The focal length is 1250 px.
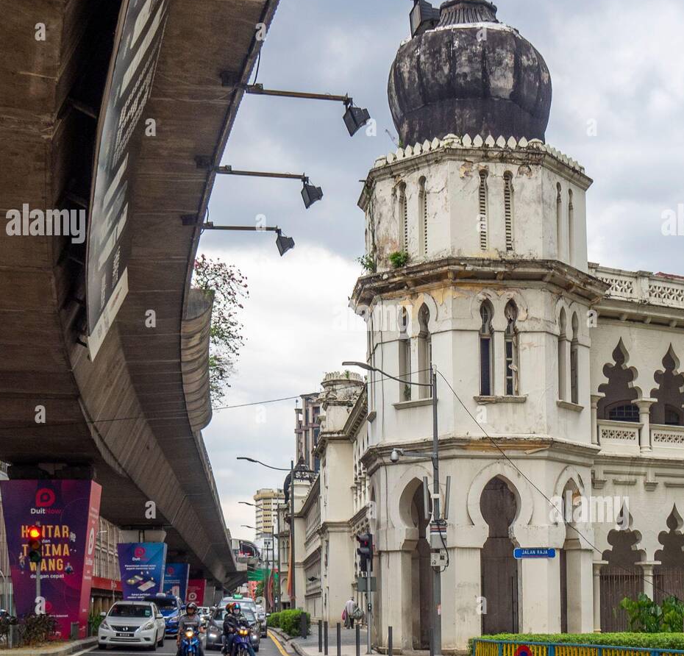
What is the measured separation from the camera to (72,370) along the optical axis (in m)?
25.7

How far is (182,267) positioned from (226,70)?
817 centimetres

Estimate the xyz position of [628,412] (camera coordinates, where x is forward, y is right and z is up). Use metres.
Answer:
(41.73, 9.63, -2.85)

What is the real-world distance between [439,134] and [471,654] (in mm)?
16060

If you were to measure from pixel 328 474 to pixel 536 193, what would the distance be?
37.8 metres

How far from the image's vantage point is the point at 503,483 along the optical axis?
37431 millimetres

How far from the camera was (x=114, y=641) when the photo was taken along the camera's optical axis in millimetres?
37711

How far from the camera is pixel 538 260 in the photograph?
35.3 meters

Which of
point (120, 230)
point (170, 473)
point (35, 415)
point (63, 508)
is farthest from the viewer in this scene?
point (170, 473)

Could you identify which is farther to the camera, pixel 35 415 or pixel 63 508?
pixel 63 508

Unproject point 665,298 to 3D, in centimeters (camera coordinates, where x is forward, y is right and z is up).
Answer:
(4010, 1043, 96)

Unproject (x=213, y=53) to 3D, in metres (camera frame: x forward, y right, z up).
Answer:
(15.23, -1.55, 3.32)

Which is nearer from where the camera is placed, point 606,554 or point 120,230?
point 120,230

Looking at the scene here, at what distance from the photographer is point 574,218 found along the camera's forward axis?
37.7 meters

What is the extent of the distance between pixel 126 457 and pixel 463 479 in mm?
11707

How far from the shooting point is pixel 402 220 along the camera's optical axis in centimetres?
3720

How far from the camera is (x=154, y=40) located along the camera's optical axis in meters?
14.4

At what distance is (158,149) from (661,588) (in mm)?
26894

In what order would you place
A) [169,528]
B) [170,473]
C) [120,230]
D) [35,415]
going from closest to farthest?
[120,230] → [35,415] → [170,473] → [169,528]

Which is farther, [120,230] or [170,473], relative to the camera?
[170,473]

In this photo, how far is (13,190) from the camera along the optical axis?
1624 centimetres

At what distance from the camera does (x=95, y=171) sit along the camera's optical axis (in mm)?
15062

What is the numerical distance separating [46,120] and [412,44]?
2599cm
